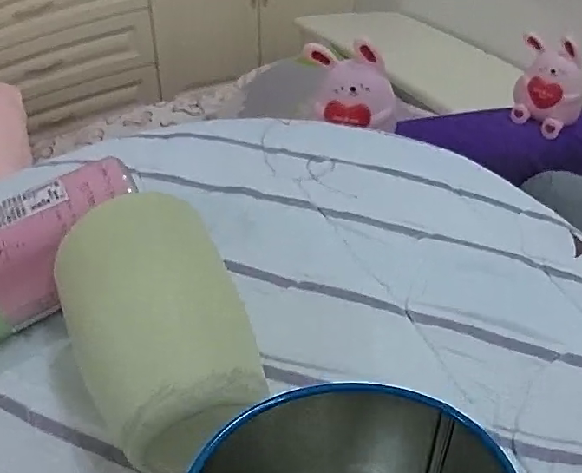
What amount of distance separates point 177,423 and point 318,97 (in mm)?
547

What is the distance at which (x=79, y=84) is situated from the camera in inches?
69.75

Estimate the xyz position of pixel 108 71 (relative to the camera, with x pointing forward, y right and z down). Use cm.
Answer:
(180.0, -65.2, -62.0)

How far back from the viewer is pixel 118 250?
20.8 cm

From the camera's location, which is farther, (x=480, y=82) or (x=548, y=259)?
(x=480, y=82)

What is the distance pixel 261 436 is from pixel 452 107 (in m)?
1.077

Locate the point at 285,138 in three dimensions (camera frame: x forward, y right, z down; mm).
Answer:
(419, -5, -78)

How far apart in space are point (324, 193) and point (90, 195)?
0.512 ft

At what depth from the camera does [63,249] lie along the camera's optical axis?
0.727ft

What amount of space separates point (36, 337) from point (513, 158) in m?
0.684

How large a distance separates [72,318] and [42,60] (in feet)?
5.848

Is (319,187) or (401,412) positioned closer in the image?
(401,412)

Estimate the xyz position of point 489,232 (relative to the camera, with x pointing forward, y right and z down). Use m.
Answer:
(0.321, 0.123, -0.006)

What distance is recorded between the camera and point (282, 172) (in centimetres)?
37.8

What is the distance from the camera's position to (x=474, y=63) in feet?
4.383

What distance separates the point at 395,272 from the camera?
292mm

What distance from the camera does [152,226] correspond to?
21.7 cm

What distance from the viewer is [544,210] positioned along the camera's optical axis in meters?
0.352

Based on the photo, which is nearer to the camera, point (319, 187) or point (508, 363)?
point (508, 363)

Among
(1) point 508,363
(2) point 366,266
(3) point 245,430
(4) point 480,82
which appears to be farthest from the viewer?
(4) point 480,82

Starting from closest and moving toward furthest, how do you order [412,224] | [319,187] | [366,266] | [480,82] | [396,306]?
[396,306] < [366,266] < [412,224] < [319,187] < [480,82]

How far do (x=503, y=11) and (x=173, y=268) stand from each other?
4.704 ft

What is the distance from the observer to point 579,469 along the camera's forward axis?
190 mm
